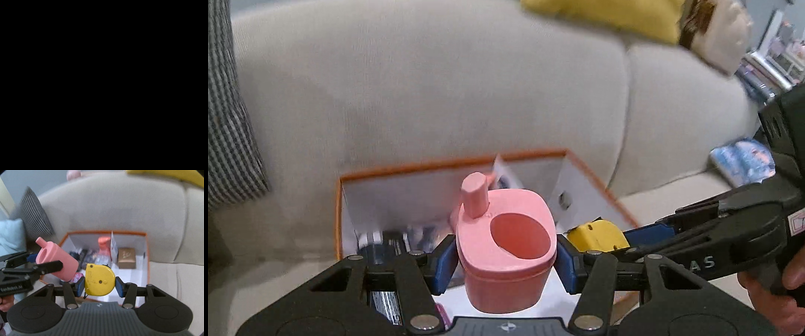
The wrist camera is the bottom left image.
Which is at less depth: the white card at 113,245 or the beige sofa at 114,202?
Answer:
the beige sofa
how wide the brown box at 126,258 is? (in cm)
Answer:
6 centimeters
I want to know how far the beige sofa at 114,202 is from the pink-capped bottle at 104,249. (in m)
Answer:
0.16 meters
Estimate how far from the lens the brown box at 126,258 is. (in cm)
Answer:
31 centimeters
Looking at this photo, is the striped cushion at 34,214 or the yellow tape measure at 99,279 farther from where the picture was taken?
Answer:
the striped cushion
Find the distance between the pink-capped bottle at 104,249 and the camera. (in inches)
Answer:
13 inches
